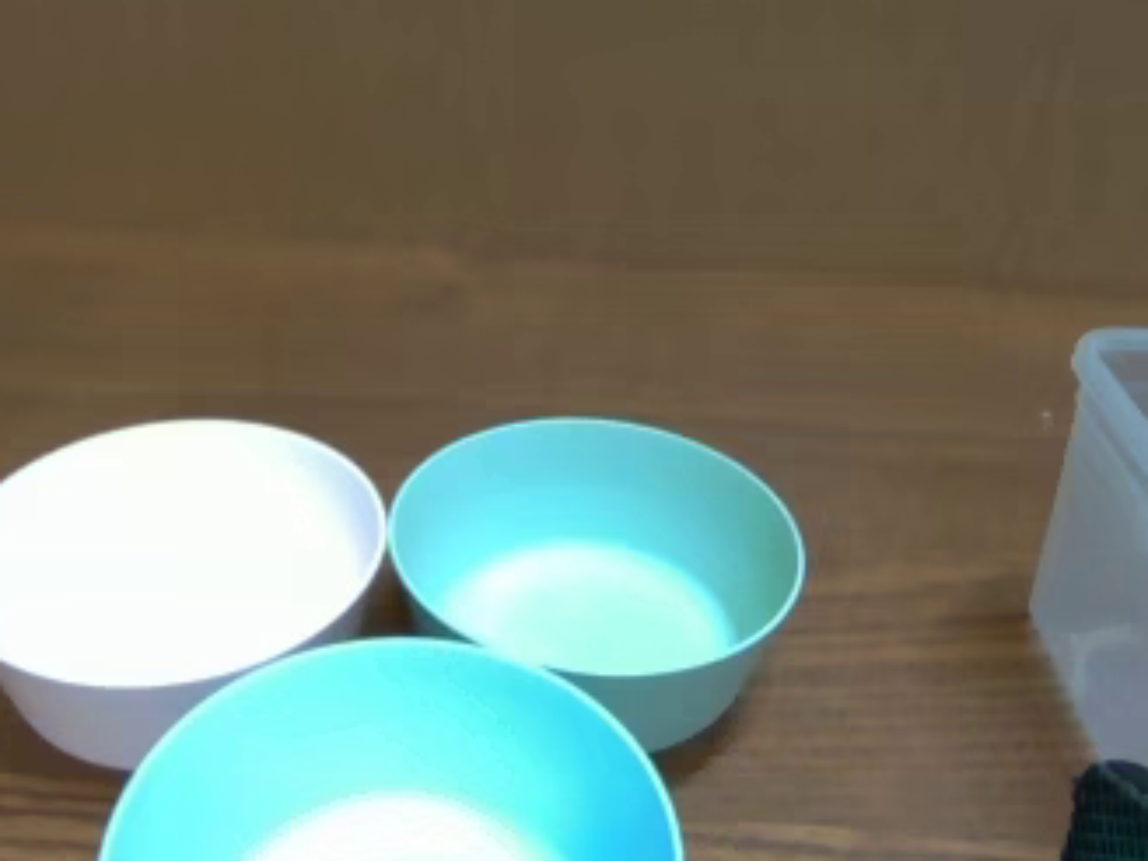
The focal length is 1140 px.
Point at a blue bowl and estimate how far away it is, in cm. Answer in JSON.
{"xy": [393, 855], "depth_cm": 27.9}
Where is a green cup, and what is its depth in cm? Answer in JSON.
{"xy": [596, 547], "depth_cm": 38.7}
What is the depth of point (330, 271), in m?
0.59
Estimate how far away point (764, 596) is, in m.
0.34
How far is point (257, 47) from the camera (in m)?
0.57
